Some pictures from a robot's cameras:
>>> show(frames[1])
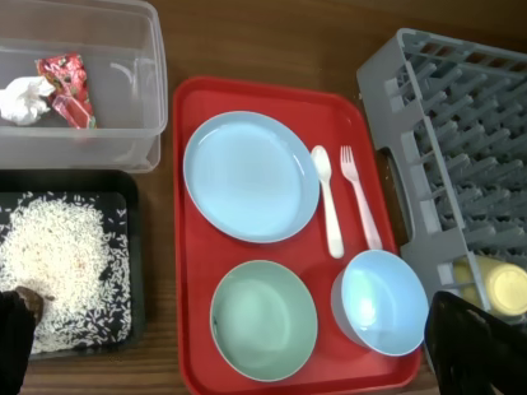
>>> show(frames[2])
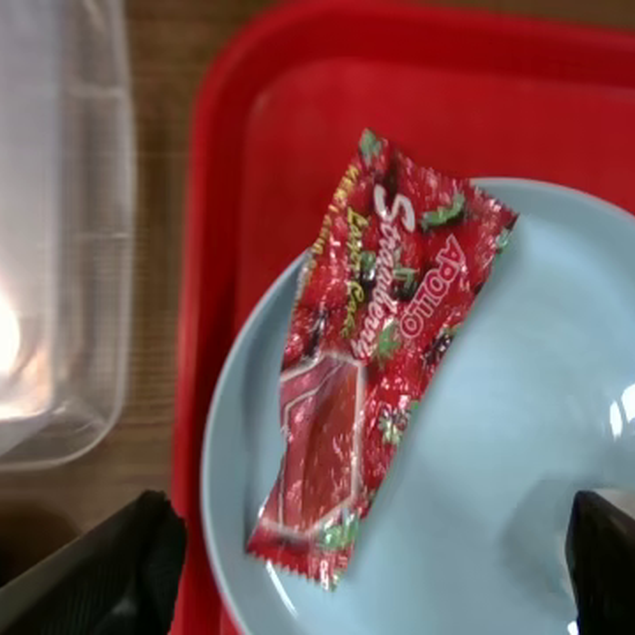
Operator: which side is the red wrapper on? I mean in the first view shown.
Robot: Left
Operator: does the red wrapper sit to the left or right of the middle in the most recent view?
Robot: Right
